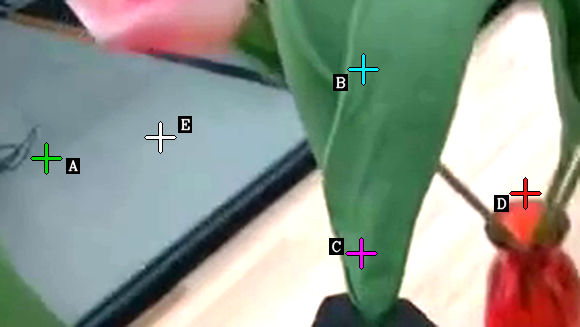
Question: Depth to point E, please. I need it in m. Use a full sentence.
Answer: The camera is separated from point E by 2.49 metres.

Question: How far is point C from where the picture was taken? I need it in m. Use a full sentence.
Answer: The estimated depth of point C from the camera is 0.10 metres.

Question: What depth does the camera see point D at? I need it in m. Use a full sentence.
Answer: The depth of point D is 0.48 metres.

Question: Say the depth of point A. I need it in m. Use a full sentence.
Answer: The camera sees point A at a depth of 2.59 metres.

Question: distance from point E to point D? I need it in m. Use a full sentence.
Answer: From point E to point D it is 2.12 metres.

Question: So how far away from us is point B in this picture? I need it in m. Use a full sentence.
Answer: The z-distance from the camera to point B is 0.10 metres.

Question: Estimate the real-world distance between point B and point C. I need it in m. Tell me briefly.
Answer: Straight-line distance, point B to point C: 0.03 metres.

